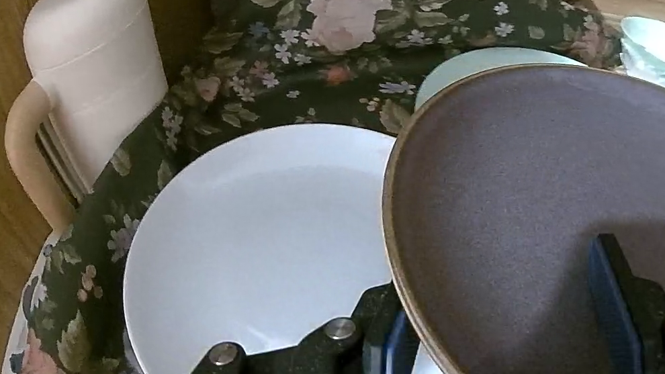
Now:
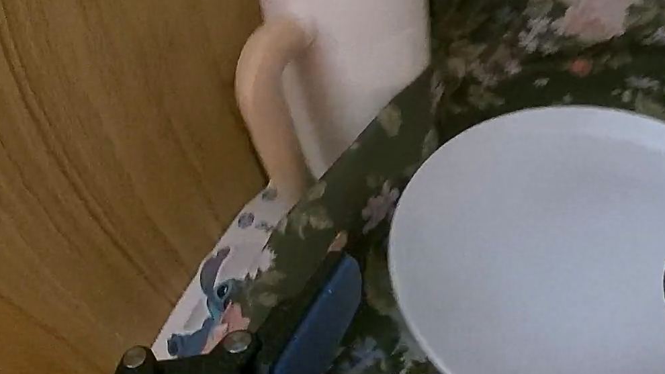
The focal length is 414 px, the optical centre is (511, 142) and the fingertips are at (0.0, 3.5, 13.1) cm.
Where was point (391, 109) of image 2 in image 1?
[120, 152]
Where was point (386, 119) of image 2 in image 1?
[117, 163]
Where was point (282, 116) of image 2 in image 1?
[46, 169]
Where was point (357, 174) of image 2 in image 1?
[97, 215]
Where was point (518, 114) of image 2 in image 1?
[245, 136]
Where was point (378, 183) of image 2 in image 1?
[118, 218]
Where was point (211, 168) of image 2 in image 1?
[17, 212]
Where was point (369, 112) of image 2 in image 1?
[111, 154]
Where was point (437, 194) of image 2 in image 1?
[169, 225]
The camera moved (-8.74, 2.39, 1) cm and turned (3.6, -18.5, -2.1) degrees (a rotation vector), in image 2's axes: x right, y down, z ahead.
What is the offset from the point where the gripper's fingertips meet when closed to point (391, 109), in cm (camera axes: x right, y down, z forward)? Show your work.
Same point in image 1: (120, 152)
Lens distortion: too large to triangulate
Estimated depth ≈ 18.0 cm
Right of the camera ≈ -5.4 cm
Down from the camera ≈ -1.5 cm
From the fingertips = (right, down, depth) - fingertips = (-5.4, -1.5, 18.0) - (0.0, 3.5, 13.1) = (-5.4, -5.0, 4.9) cm
Between the fingers? no
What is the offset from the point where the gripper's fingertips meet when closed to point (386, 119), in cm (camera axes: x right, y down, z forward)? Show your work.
Same point in image 1: (117, 163)
Lens distortion: too large to triangulate
Estimated depth ≈ 17.6 cm
Right of the camera ≈ -5.5 cm
Down from the camera ≈ -1.0 cm
From the fingertips = (right, down, depth) - fingertips = (-5.5, -1.0, 17.6) - (0.0, 3.5, 13.1) = (-5.5, -4.5, 4.5) cm
Between the fingers? no
